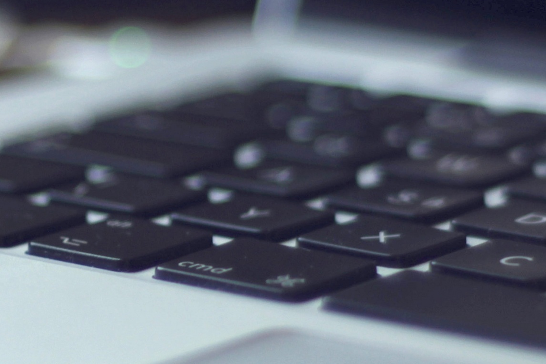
What is the distance between the camera and the black keyboard key at (267, 270) (mm)? A rough figure will do.
=> Looking through the camera, the black keyboard key at (267, 270) is about 239 mm away.
